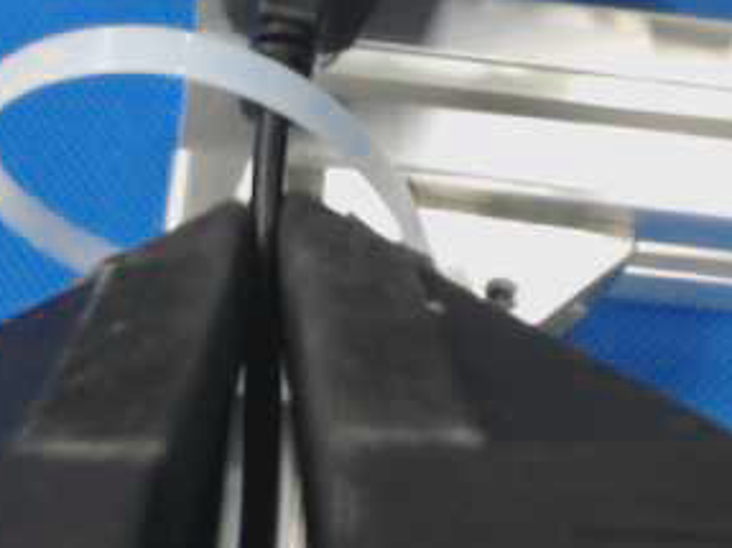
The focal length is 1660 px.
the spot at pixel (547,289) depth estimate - 201 mm
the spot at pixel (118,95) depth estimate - 237 mm
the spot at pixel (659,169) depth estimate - 204 mm
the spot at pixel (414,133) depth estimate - 202 mm
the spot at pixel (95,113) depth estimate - 235 mm
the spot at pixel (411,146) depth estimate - 201 mm
